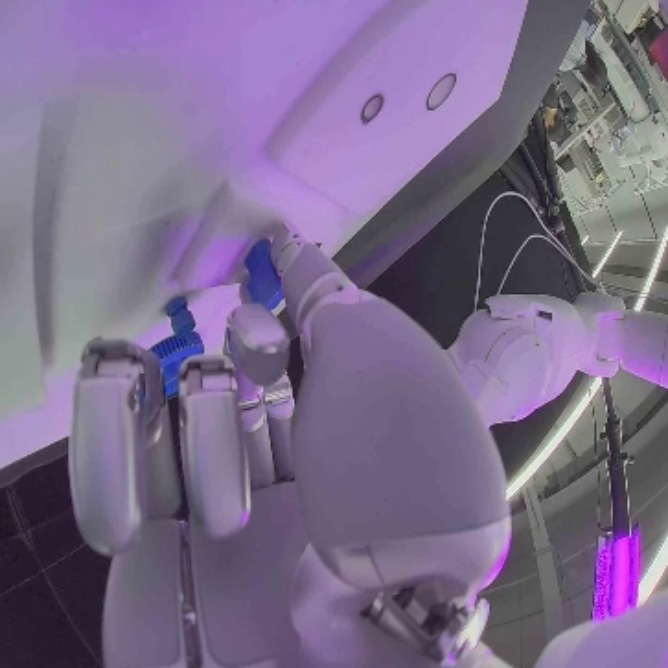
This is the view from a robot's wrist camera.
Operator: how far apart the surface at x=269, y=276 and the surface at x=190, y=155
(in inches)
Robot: Roughly 2.4 inches.
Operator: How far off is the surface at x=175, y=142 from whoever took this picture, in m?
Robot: Roughly 0.056 meters from the viewpoint.
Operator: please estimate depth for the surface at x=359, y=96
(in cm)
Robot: Estimated at 7.9 centimeters.
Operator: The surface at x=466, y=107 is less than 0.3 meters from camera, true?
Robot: yes
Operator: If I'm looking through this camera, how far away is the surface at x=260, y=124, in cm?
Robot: Looks like 7.3 centimeters.
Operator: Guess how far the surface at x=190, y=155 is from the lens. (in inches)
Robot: It's 2.5 inches away.
